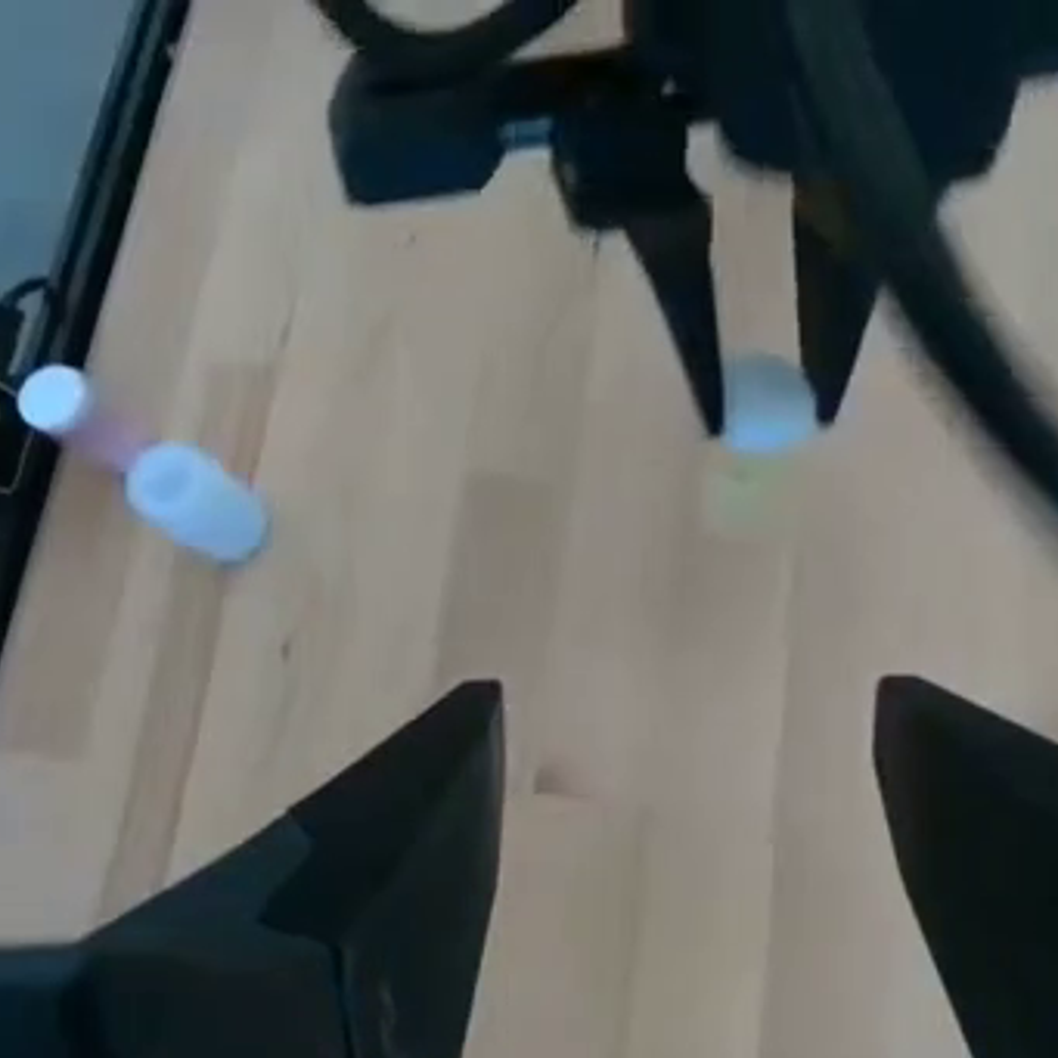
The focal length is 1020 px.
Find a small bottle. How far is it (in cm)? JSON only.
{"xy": [190, 497], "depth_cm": 38.2}
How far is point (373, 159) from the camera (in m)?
0.194
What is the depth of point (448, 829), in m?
0.078
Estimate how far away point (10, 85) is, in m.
1.557
